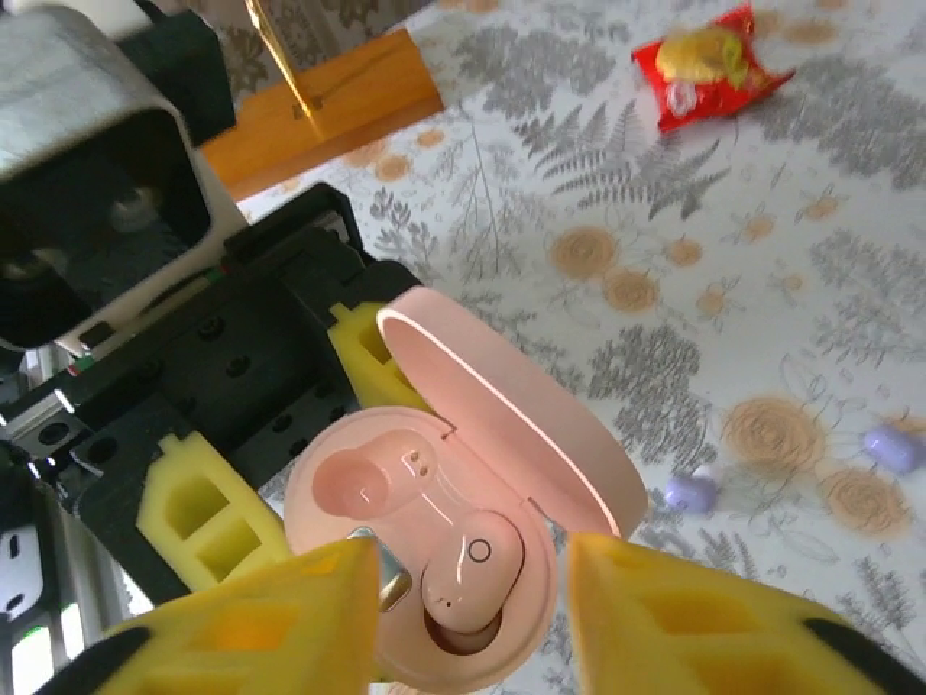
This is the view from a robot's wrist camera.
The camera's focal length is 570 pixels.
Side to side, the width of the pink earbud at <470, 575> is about 0.6 inches.
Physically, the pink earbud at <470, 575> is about 0.9 inches in length.
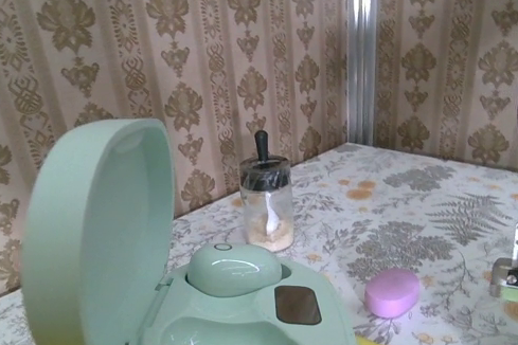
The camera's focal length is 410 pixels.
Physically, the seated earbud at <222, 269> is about 0.8 inches in length.
